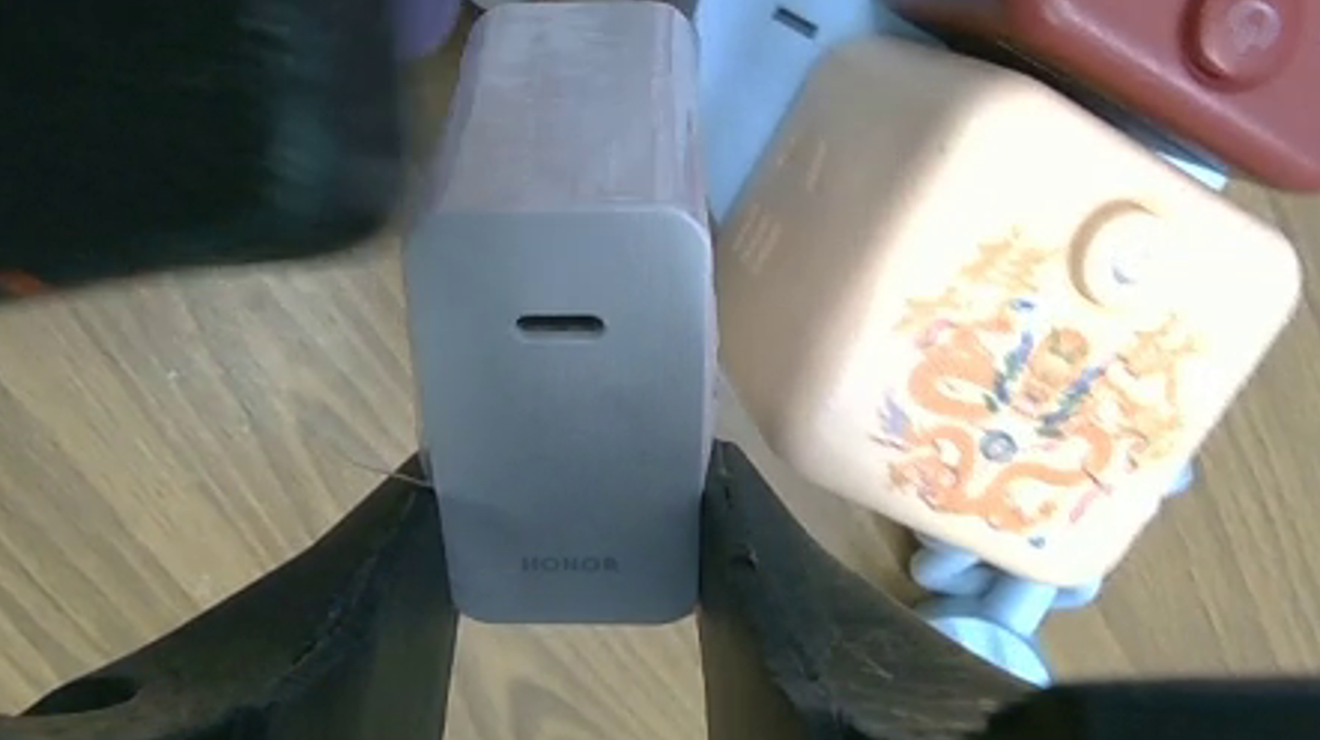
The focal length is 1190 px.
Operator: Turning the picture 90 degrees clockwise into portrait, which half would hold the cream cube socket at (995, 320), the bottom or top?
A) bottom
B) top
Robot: A
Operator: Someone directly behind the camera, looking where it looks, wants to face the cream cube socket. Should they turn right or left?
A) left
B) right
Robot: B
